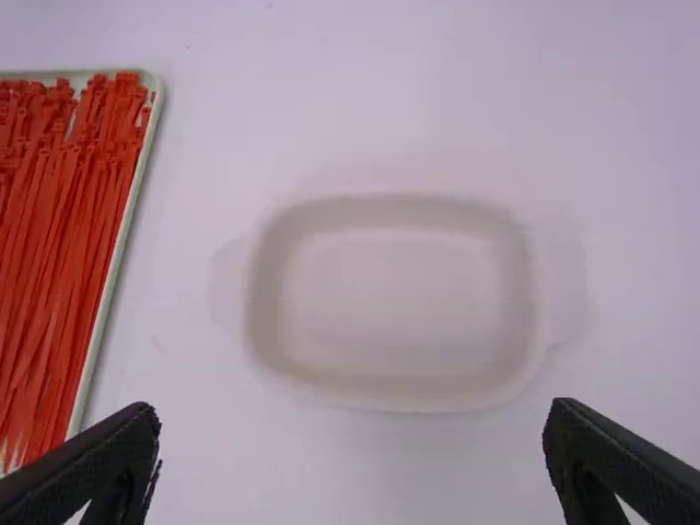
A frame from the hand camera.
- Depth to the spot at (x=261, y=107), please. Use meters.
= 0.380
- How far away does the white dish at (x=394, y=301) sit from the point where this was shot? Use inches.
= 12.2
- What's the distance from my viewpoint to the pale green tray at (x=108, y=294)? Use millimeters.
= 335
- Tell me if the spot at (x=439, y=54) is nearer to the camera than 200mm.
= no
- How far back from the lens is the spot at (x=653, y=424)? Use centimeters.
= 26.6
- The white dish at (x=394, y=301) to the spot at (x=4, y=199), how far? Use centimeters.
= 35.1
